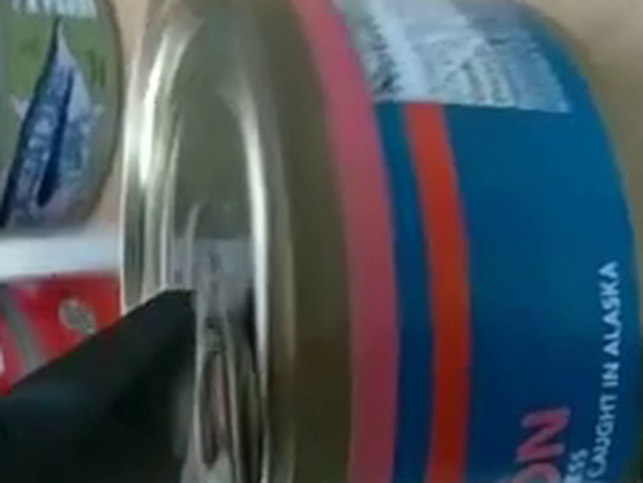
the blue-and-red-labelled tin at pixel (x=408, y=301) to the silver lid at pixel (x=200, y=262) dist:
34 mm
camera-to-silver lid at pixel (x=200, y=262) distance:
109 mm
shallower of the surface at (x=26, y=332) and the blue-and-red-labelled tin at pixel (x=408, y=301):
The blue-and-red-labelled tin at pixel (x=408, y=301)
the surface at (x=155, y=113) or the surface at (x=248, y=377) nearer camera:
The surface at (x=248, y=377)
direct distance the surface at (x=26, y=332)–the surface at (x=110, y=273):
36 mm
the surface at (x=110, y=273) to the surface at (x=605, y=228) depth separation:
144 mm
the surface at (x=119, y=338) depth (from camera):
87 mm
